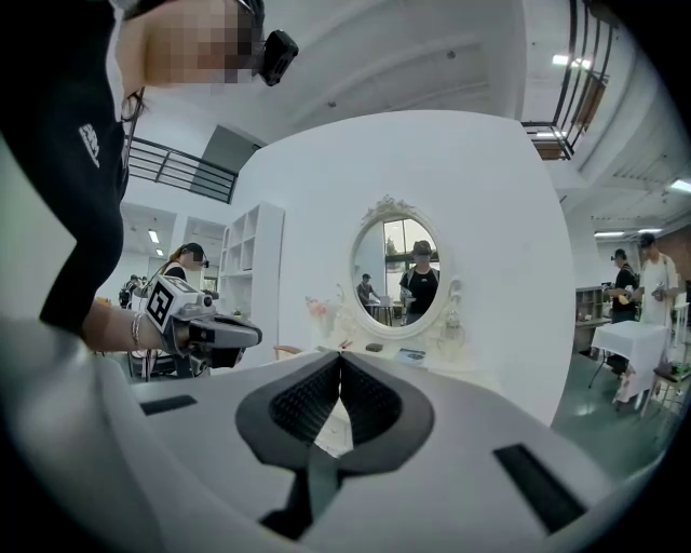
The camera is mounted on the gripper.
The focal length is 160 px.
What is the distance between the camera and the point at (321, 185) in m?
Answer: 1.23
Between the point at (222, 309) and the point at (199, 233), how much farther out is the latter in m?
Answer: 1.38
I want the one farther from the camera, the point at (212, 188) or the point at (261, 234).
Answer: point at (212, 188)
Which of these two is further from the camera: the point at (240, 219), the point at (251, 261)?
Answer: point at (240, 219)
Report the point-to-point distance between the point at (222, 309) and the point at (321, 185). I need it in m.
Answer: 1.72
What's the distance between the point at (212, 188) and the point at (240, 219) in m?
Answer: 2.42
